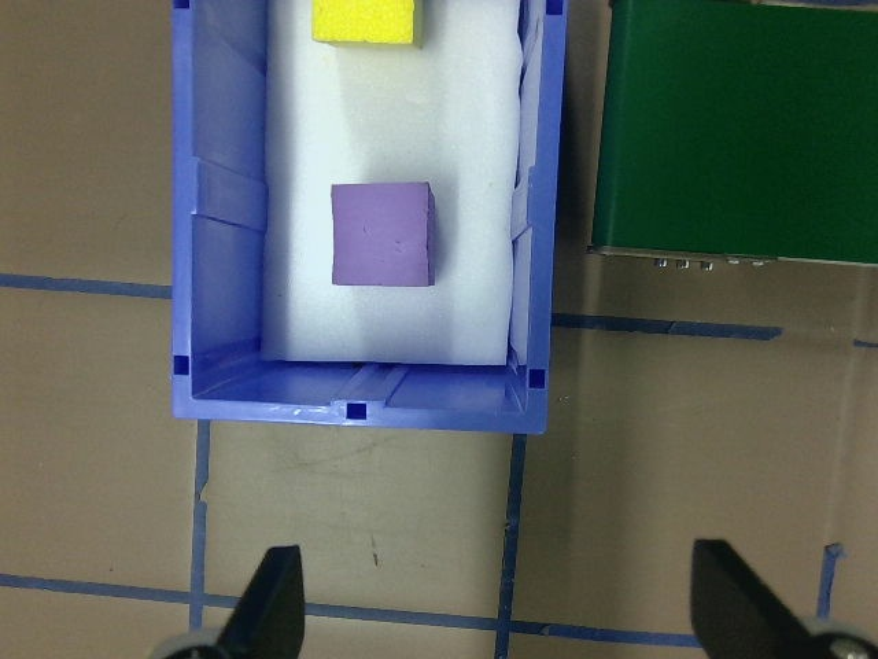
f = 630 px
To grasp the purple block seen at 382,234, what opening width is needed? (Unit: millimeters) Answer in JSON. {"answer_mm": 59}
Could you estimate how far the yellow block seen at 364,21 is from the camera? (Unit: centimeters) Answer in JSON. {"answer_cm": 35.9}
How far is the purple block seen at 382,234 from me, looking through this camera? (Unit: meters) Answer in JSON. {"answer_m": 0.371}
